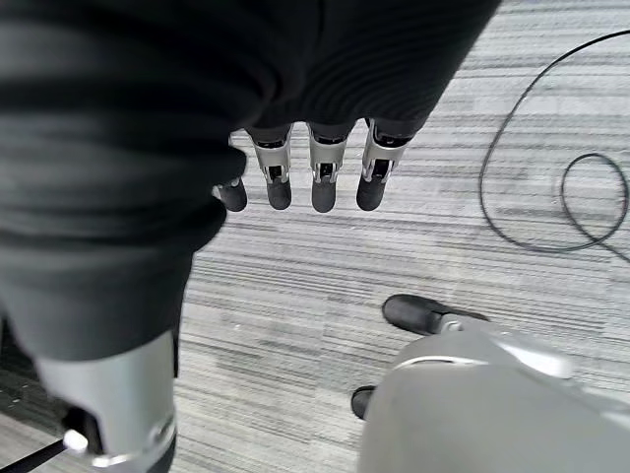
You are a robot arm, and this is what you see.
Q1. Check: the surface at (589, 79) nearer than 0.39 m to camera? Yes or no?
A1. no

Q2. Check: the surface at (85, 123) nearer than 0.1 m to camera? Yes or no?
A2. yes

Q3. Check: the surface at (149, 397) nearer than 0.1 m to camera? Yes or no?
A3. yes

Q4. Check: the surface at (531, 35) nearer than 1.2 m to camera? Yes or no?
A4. yes

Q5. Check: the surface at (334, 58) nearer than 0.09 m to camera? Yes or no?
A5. yes

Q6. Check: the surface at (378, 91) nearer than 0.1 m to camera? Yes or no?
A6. yes

